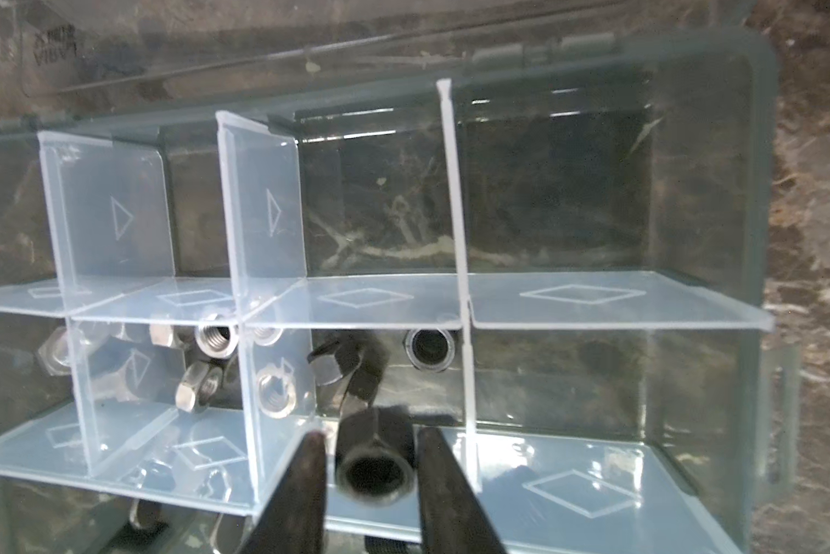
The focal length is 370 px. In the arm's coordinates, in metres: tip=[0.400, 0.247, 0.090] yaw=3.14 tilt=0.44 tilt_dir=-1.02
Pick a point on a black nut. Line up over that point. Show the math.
Black nut: at (373, 469)
Spot straight below the gripper: (373, 450)
Gap right in the picture ~ 0.000 m
Gap up in the picture ~ -0.006 m
Picture right, in the arm's axes = (cos(yaw), sin(yaw)) = (cos(3.14), sin(3.14)) = (-1.000, 0.002)
Picture up, in the arm's axes = (-sin(yaw), cos(yaw)) = (-0.002, -1.000)
Move = gap right * picture right + gap up * picture up = 0.000 * (-1.000, 0.002) + (-0.006) * (-0.002, -1.000) = (0.000, 0.006) m
New position = tip + move = (0.400, 0.247) + (0.000, 0.006) = (0.400, 0.253) m
Distance to move = sqrt(0.000**2 + 0.006**2) = 0.006 m
Lined up before the move (within 0.02 m)? 0.006 < 0.02, so yes
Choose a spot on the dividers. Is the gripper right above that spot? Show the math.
Dividers: at (460, 255)
Spot straight below the gripper: (373, 450)
Gap right in the picture ~ 0.021 m
Gap up in the picture ~ 0.046 m
Picture right, in the arm's axes = (cos(yaw), sin(yaw)) = (cos(3.14), sin(3.14)) = (-1.000, 0.002)
Picture up, in the arm's axes = (-sin(yaw), cos(yaw)) = (-0.002, -1.000)
Move = gap right * picture right + gap up * picture up = 0.021 * (-1.000, 0.002) + 0.046 * (-0.002, -1.000) = (-0.021, -0.046) m
New position = tip + move = (0.400, 0.247) + (-0.021, -0.046) = (0.379, 0.201) m
Distance to move = sqrt((-0.021)**2 + (-0.046)**2) = 0.051 m
Lined up (within 0.02 m)? 0.051 >= 0.02, so no
